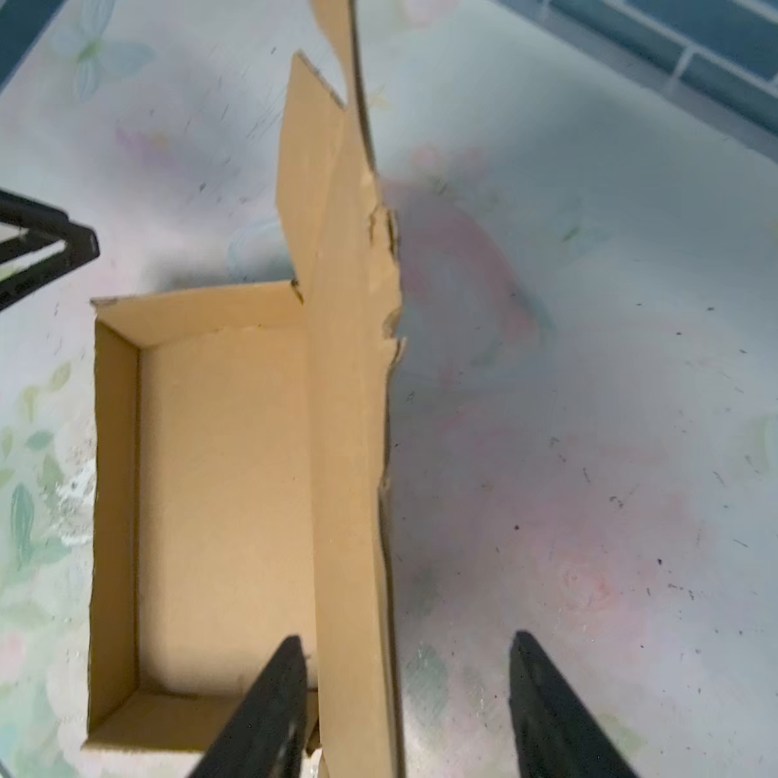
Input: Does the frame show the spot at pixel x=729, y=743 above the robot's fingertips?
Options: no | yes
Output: no
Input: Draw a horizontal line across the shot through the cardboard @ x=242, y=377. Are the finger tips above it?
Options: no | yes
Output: no
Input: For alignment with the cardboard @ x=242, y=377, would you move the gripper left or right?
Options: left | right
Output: left
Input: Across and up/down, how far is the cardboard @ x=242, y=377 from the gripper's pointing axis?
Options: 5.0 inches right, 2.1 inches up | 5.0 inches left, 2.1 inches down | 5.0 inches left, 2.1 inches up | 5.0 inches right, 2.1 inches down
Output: 5.0 inches left, 2.1 inches down
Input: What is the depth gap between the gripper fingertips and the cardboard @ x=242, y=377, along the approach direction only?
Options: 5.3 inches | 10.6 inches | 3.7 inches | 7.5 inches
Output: 10.6 inches
